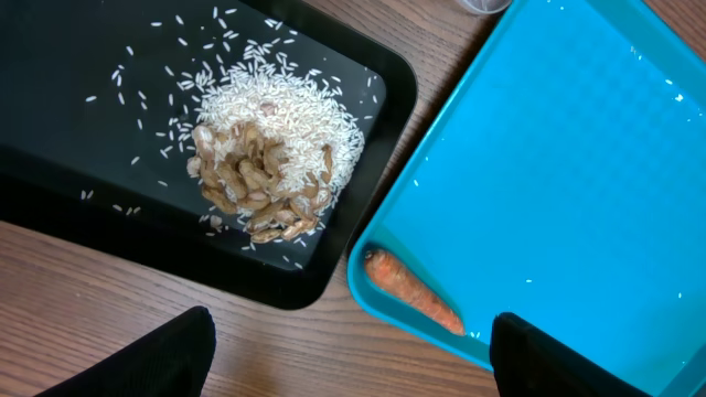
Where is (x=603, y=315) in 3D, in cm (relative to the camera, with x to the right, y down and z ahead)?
(24.4, 11.3, 34.6)

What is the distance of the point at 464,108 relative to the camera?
26.8cm

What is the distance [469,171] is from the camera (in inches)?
11.11

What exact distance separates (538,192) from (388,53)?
178mm

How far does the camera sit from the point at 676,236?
33.1 centimetres

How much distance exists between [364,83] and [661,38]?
224 millimetres

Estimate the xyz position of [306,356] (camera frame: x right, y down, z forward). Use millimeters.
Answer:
(-42, 137, 313)

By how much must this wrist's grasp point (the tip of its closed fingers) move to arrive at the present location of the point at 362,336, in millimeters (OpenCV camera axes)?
(9, 87, 220)

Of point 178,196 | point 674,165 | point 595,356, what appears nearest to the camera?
point 178,196

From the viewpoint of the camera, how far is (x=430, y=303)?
0.950 feet

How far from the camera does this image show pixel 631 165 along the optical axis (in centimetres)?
30.3

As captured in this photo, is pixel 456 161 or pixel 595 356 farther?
pixel 595 356

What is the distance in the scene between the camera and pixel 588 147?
292 mm

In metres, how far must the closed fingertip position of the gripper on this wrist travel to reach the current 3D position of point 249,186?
0.17

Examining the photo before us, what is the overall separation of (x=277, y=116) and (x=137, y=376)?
0.20m

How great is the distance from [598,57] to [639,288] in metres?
0.23

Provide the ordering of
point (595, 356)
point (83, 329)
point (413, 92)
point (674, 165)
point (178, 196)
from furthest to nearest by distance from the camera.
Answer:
point (595, 356) → point (674, 165) → point (83, 329) → point (178, 196) → point (413, 92)

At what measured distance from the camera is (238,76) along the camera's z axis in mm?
237

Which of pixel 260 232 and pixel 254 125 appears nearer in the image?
pixel 254 125

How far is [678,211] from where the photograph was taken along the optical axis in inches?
12.74

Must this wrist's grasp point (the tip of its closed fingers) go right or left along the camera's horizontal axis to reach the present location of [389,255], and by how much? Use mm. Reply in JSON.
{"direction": "right", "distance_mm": 28}

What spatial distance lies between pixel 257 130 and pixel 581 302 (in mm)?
331

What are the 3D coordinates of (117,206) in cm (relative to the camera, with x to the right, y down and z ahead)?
(-16.7, 0.5, 25.1)

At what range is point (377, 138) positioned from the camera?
256 millimetres

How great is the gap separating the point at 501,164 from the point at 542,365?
236 millimetres

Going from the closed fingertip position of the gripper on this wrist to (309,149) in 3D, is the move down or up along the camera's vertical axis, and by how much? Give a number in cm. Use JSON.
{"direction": "up", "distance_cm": 6.8}

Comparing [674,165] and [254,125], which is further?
[674,165]
